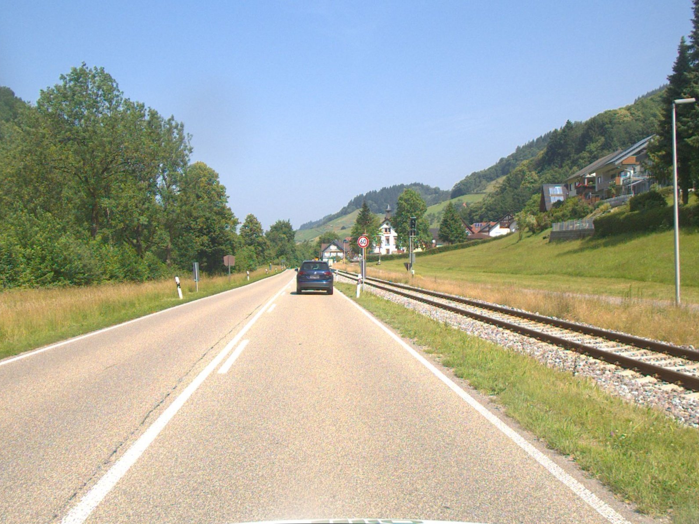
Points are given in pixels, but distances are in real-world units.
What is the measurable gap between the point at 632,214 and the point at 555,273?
22.0 meters

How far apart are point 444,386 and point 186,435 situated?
3.89m

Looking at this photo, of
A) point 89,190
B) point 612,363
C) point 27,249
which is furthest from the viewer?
point 89,190

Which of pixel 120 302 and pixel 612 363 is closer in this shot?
pixel 612 363

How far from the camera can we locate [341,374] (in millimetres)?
10100

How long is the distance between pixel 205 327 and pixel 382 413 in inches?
438

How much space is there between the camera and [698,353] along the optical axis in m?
13.9

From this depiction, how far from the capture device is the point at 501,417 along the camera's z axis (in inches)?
291

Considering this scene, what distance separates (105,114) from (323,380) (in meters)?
52.5

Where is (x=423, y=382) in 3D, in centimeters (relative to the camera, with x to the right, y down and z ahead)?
(99, 154, 951)

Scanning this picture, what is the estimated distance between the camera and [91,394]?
8.38 metres

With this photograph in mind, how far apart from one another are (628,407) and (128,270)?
56894 mm

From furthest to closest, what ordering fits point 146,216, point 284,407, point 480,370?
point 146,216, point 480,370, point 284,407

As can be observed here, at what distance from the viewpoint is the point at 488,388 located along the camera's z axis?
8745 mm

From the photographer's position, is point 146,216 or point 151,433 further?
point 146,216

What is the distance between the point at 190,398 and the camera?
7995mm

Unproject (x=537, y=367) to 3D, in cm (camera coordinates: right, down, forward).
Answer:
(293, 157, 1114)

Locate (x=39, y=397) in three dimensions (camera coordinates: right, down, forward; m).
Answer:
(-3.66, 1.53, 8.23)

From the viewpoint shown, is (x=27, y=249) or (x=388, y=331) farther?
(x=27, y=249)

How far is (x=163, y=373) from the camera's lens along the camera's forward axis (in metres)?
10.0

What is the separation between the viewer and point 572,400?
26.5ft

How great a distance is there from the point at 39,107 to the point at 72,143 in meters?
3.60

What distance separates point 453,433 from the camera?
21.6 feet
